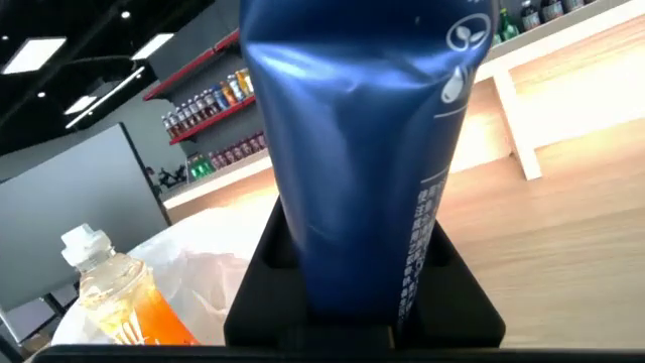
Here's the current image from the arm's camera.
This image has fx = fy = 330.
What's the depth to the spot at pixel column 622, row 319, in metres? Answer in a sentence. The range from the camera to the spot at pixel column 622, row 319 is 0.255 m.
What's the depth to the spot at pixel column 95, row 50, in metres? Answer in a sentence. The range from the camera to the spot at pixel column 95, row 50 is 3.743 m.
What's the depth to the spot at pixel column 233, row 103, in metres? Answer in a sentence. The range from the camera to the spot at pixel column 233, row 103 is 2.231 m.
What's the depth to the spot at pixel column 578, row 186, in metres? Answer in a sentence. The range from the camera to the spot at pixel column 578, row 186 is 0.418 m.
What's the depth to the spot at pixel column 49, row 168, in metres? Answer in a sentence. The range from the camera to the spot at pixel column 49, row 168 is 0.729 m.
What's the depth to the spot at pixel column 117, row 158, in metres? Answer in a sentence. The range from the camera to the spot at pixel column 117, row 158 is 0.716 m.
